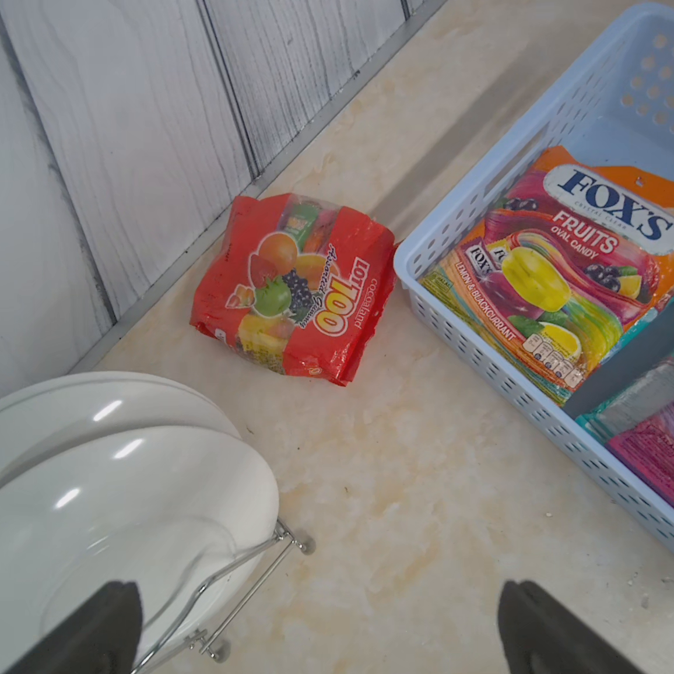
The side offset from the fingertips to the red candy bag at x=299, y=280 works out to 0.2 inches to the left.
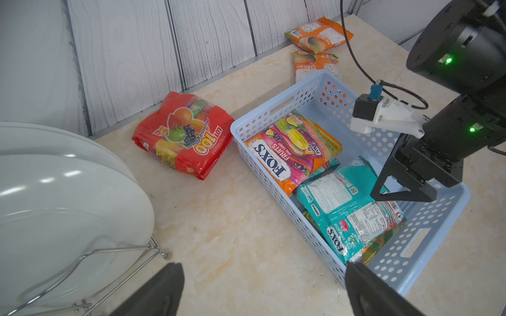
The side offset from the fingertips to the red bag at x=185, y=134 works out to 5.4 inches to the left.
